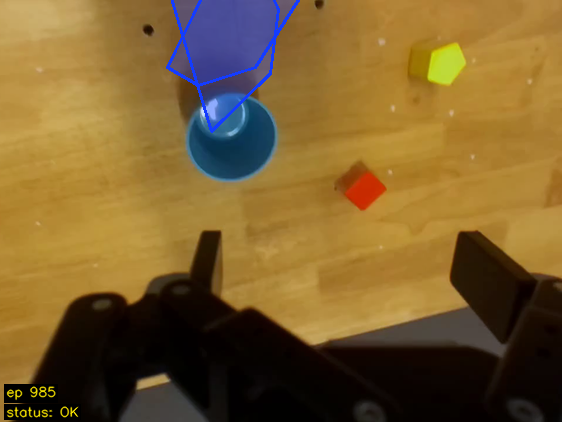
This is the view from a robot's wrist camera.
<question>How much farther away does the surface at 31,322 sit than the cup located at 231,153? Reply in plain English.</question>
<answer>Relative to the cup located at 231,153, the surface at 31,322 is further back by 7.0 cm.</answer>
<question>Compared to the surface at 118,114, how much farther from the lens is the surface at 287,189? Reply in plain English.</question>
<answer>The camera's distance to the surface at 287,189 is greater than its distance to the surface at 118,114 by 8.0 cm.</answer>
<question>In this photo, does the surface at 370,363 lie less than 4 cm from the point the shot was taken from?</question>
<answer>no</answer>
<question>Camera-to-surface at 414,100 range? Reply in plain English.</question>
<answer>Looking through the camera, the surface at 414,100 is about 48.9 cm away.</answer>
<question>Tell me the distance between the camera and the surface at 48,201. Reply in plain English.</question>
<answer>Looking through the camera, the surface at 48,201 is about 44.7 cm away.</answer>
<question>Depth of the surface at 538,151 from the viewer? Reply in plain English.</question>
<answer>The surface at 538,151 is at a depth of 56.0 cm.</answer>
